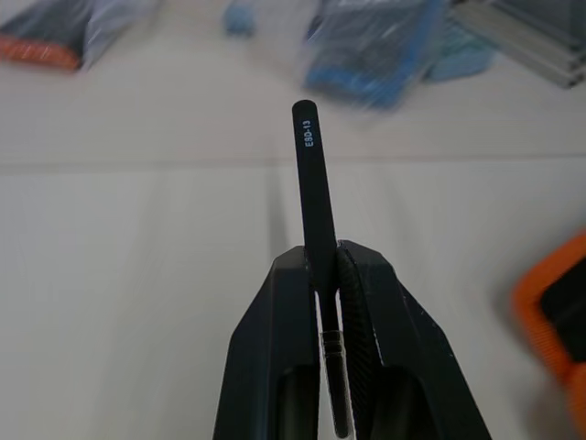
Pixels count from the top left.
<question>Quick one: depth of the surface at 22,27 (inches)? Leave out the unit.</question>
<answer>13.0</answer>
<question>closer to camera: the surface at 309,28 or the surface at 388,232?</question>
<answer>surface at 388,232</answer>
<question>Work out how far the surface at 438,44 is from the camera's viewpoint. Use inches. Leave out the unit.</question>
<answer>11.1</answer>
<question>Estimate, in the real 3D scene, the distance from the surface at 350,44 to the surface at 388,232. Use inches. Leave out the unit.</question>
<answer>7.4</answer>
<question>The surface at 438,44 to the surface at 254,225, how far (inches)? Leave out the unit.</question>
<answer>8.4</answer>
